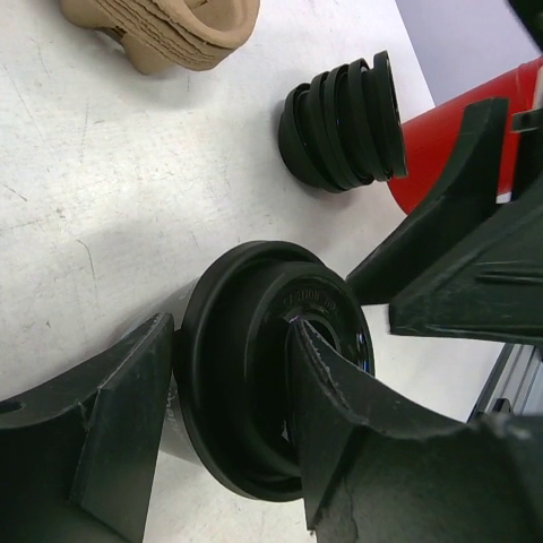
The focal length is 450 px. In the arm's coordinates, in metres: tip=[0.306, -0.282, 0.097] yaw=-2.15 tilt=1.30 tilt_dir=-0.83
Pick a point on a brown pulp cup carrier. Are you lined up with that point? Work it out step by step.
Brown pulp cup carrier: at (192, 34)
Spot straight below the gripper: (229, 327)
Gap right in the image ≈ -0.004 m
Gap up in the image ≈ 0.145 m
Image right, in the arm's axes = (cos(yaw), sin(yaw)) = (cos(-2.15), sin(-2.15)) = (-0.547, -0.837)
Image up, in the arm's axes = (-sin(yaw), cos(yaw)) = (0.837, -0.547)
Move = gap right × image right + gap up × image up = -0.004 × (-0.547, -0.837) + 0.145 × (0.837, -0.547) = (0.124, -0.076) m
Target = tip + move = (0.306, -0.282) + (0.124, -0.076) = (0.430, -0.358) m
Distance to move = √(0.124² + (-0.076)²) = 0.145 m
Lined up (within 0.02 m)? 0.145 ≥ 0.02, so no
